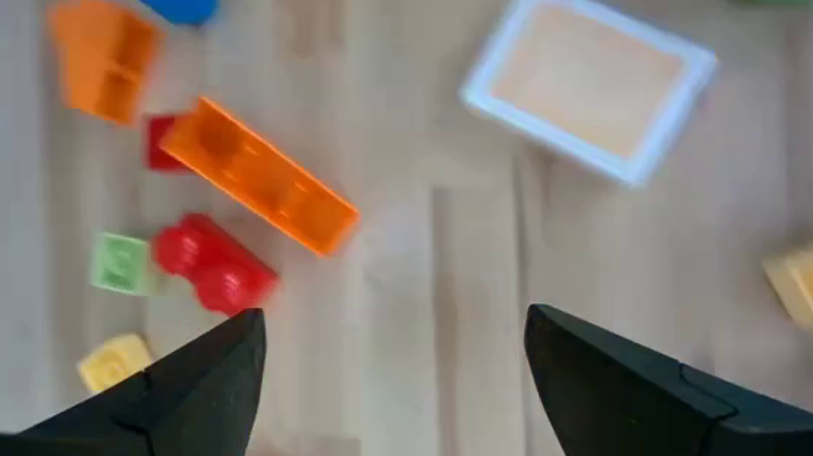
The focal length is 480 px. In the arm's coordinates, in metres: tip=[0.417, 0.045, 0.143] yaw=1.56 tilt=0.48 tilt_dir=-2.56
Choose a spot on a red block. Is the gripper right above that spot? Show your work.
Red block: at (209, 266)
Where the gripper would land: (459, 297)
Offset right in the picture ≈ -0.124 m
Offset up in the picture ≈ 0.016 m
Picture right, in the arm's axes = (cos(yaw), sin(yaw)) = (cos(1.56), sin(1.56)) = (0.011, 1.000)
Picture up, in the arm's axes = (-sin(yaw), cos(yaw)) = (-1.000, 0.011)
Move = offset right * picture right + offset up * picture up = -0.124 * (0.011, 1.000) + 0.016 * (-1.000, 0.011) = (-0.017, -0.124) m
Goal = tip + move = (0.417, 0.045) + (-0.017, -0.124) = (0.400, -0.079) m
Length of the move = sqrt((-0.017)^2 + (-0.124)^2) = 0.125 m
Lined up (within 0.02 m)? 0.125 >= 0.02, so no
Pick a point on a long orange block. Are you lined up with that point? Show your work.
Long orange block: at (261, 173)
Where the gripper would land: (459, 297)
Offset right in the picture ≈ -0.093 m
Offset up in the picture ≈ 0.061 m
Picture right, in the arm's axes = (cos(yaw), sin(yaw)) = (cos(1.56), sin(1.56)) = (0.011, 1.000)
Picture up, in the arm's axes = (-sin(yaw), cos(yaw)) = (-1.000, 0.011)
Move = offset right * picture right + offset up * picture up = -0.093 * (0.011, 1.000) + 0.061 * (-1.000, 0.011) = (-0.062, -0.092) m
Goal = tip + move = (0.417, 0.045) + (-0.062, -0.092) = (0.355, -0.047) m
Length of the move = sqrt((-0.062)^2 + (-0.092)^2) = 0.111 m
Lined up (within 0.02 m)? 0.111 >= 0.02, so no
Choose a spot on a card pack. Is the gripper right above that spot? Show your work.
Card pack: at (590, 85)
Where the gripper would land: (459, 297)
Offset right in the picture ≈ 0.061 m
Offset up in the picture ≈ 0.100 m
Picture right, in the arm's axes = (cos(yaw), sin(yaw)) = (cos(1.56), sin(1.56)) = (0.011, 1.000)
Picture up, in the arm's axes = (-sin(yaw), cos(yaw)) = (-1.000, 0.011)
Move = offset right * picture right + offset up * picture up = 0.061 * (0.011, 1.000) + 0.100 * (-1.000, 0.011) = (-0.099, 0.062) m
Goal = tip + move = (0.417, 0.045) + (-0.099, 0.062) = (0.318, 0.107) m
Length of the move = sqrt((-0.099)^2 + 0.062^2) = 0.117 m
Lined up (within 0.02 m)? 0.117 >= 0.02, so no
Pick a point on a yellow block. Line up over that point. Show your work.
Yellow block: at (118, 362)
Where the gripper would land: (459, 297)
Offset right in the picture ≈ -0.191 m
Offset up in the picture ≈ -0.041 m
Picture right, in the arm's axes = (cos(yaw), sin(yaw)) = (cos(1.56), sin(1.56)) = (0.011, 1.000)
Picture up, in the arm's axes = (-sin(yaw), cos(yaw)) = (-1.000, 0.011)
Move = offset right * picture right + offset up * picture up = -0.191 * (0.011, 1.000) + (-0.041) * (-1.000, 0.011) = (0.039, -0.191) m
Goal = tip + move = (0.417, 0.045) + (0.039, -0.191) = (0.456, -0.146) m
Length of the move = sqrt(0.039^2 + (-0.191)^2) = 0.195 m
Already lined up (within 0.02 m)? 0.195 >= 0.02, so no
